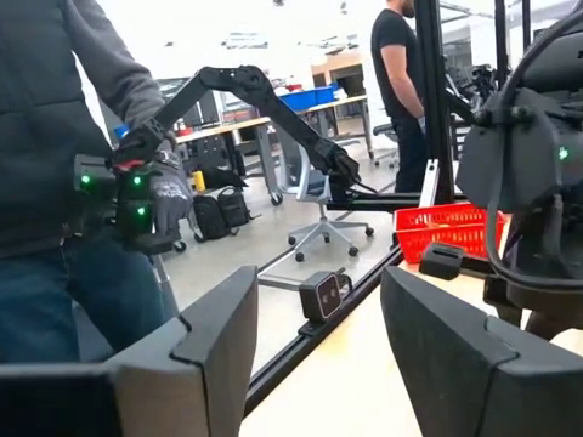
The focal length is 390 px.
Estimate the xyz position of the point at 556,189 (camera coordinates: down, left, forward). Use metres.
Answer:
(-0.016, -0.152, 0.226)

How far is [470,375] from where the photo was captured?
6.3cm

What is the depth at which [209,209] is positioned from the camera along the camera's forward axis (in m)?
3.510

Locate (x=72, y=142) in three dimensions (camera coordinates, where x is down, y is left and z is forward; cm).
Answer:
(-11.2, 32.4, 57.7)

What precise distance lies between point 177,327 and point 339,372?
32.9 cm

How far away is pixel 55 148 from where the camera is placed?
56.5 cm

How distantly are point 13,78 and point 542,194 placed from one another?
626 mm

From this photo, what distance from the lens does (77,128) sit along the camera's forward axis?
0.578 metres

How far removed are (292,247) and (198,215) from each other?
0.978 meters

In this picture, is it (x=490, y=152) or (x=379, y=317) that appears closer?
(x=490, y=152)

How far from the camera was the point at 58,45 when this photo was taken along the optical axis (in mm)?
562

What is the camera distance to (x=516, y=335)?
65 millimetres

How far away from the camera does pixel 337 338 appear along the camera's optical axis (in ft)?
1.398

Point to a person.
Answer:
(11, 159)

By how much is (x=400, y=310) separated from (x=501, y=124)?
0.211m

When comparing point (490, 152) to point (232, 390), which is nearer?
point (232, 390)

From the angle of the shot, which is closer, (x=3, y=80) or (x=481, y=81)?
(x=3, y=80)

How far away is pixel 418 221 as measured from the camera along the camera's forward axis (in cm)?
64.0
